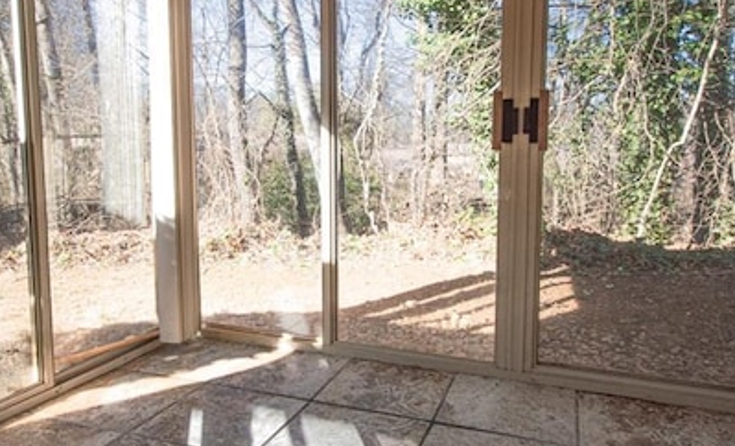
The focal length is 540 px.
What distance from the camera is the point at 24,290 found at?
7.21ft

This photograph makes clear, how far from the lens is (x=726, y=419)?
2.02 m

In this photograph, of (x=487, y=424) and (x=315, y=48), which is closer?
(x=487, y=424)

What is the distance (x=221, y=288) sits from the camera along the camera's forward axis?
3083mm

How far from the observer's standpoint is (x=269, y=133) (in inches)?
112

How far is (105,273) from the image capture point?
265 centimetres

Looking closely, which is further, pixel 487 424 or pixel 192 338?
pixel 192 338

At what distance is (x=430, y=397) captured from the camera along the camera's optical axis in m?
2.24

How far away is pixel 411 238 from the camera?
9.41ft

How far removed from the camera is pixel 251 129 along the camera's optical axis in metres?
2.90

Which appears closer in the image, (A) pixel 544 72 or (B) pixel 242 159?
(A) pixel 544 72

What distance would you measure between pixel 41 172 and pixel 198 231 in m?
0.91

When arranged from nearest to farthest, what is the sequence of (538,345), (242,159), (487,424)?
(487,424)
(538,345)
(242,159)

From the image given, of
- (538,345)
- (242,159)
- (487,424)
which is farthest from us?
(242,159)

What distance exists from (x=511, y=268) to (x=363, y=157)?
36.0 inches

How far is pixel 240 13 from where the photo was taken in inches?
112

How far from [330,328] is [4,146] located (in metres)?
1.57

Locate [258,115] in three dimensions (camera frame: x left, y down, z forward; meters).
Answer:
(0.55, -0.55, 2.86)

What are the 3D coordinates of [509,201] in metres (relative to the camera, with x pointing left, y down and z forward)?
(-0.63, -0.09, 2.38)

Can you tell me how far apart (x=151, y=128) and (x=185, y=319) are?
3.34ft

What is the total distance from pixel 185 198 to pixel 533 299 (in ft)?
6.13

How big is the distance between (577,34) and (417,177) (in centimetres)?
97

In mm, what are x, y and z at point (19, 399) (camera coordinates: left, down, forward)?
(1364, 696, 2156)
